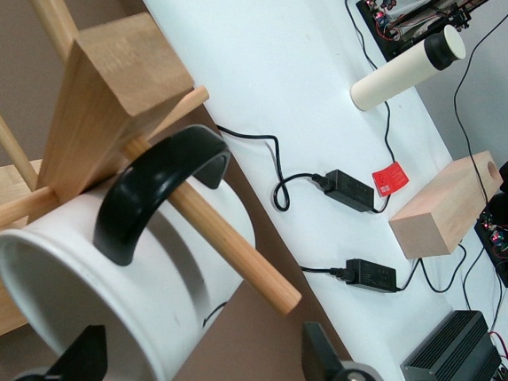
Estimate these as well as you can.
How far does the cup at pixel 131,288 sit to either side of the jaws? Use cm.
left 2.2
